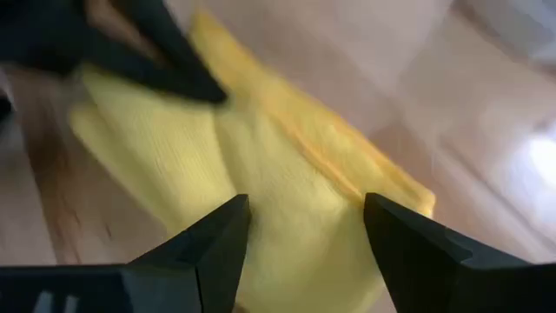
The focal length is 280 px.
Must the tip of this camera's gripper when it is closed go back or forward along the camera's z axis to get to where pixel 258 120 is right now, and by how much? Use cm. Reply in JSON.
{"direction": "forward", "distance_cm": 2.4}

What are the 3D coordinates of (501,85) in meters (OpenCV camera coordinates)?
(0.125, -0.042, 0.159)

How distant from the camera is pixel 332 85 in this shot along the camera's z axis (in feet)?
0.52

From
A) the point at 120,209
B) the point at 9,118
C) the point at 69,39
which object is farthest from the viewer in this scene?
the point at 9,118

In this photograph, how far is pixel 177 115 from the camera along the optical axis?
0.444ft

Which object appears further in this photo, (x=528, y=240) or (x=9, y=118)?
(x=9, y=118)

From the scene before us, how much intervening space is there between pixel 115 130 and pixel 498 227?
6.97 inches

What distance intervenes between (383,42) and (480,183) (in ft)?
0.33

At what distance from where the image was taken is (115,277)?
0.113 feet

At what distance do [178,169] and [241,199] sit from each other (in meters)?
0.04

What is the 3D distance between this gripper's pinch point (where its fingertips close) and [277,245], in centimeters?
2.1

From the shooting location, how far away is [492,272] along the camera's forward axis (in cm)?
4.9

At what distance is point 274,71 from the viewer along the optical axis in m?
0.16

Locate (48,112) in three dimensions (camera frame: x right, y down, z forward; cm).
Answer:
(-12.6, -2.4, 14.8)

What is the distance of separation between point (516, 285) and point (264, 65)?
151 mm

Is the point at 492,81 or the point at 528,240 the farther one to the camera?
the point at 492,81

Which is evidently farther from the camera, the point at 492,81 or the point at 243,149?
the point at 492,81

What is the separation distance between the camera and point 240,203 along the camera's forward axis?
96 millimetres

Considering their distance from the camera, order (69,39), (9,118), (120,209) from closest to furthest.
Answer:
(69,39) → (120,209) → (9,118)

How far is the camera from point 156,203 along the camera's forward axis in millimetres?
121

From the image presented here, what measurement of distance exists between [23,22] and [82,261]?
9.0cm

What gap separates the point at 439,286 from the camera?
63 mm

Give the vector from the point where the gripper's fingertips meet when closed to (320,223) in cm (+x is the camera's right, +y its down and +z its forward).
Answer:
(0.5, 0.8, 0.6)

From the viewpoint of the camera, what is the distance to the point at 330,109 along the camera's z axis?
0.15 metres

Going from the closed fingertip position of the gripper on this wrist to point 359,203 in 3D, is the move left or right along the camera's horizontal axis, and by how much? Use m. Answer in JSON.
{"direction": "right", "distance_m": 0.021}

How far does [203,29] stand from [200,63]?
0.148 feet

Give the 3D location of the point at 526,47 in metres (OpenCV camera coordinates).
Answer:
(0.145, -0.066, 0.166)
